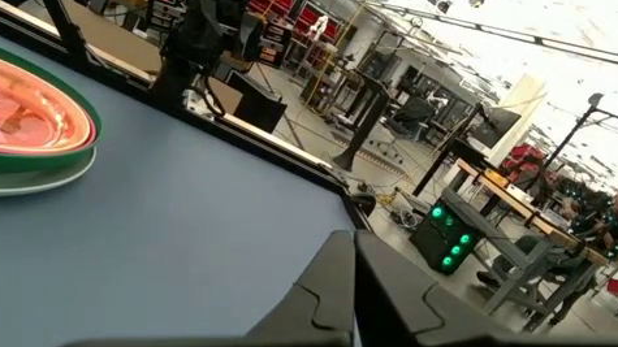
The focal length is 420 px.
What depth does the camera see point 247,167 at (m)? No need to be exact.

0.71 m

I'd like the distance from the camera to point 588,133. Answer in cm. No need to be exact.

407 cm

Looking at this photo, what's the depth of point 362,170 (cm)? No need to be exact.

510 cm

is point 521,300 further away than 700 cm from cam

No

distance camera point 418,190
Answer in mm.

4909 mm

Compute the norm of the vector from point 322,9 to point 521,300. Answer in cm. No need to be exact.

406 cm

